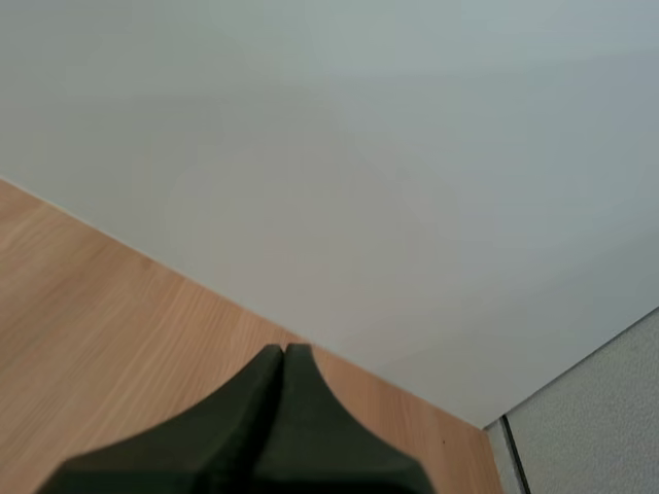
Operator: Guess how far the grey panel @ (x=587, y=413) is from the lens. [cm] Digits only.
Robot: 50.0
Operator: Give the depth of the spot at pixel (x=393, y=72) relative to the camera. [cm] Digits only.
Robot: 35.2
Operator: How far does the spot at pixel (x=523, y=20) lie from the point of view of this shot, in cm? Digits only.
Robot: 32.1
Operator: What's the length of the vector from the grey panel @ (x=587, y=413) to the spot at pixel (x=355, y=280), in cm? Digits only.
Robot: 34.1
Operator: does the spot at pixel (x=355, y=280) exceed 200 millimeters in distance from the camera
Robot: yep
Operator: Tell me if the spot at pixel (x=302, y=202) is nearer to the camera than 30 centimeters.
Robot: nope
